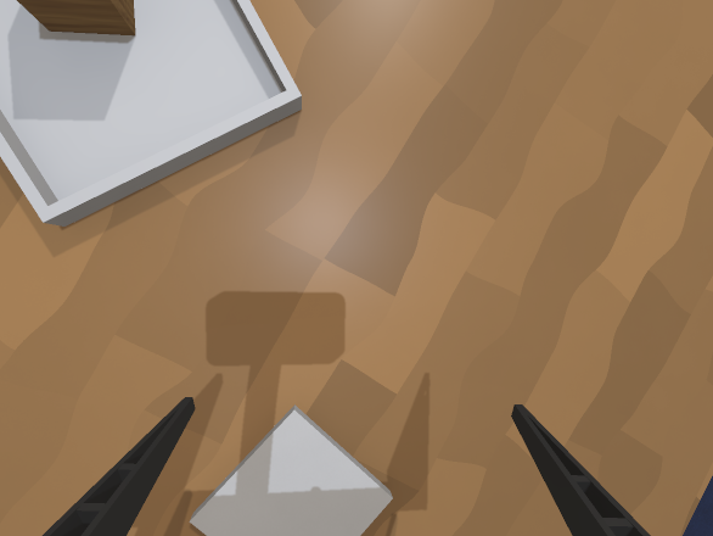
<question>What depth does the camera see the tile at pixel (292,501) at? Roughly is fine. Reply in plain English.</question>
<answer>The tile at pixel (292,501) appears at a camera distance of 152 mm.</answer>
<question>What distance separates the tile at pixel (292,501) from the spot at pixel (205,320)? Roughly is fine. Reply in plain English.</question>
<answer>The distance separating the tile at pixel (292,501) and the spot at pixel (205,320) is roughly 100 mm.</answer>
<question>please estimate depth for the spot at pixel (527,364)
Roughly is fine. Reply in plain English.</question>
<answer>From where the picture was taken, the spot at pixel (527,364) is about 181 mm away.</answer>
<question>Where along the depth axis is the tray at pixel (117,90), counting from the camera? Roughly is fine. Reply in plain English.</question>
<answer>The estimated depth of the tray at pixel (117,90) from the camera is 144 mm.</answer>
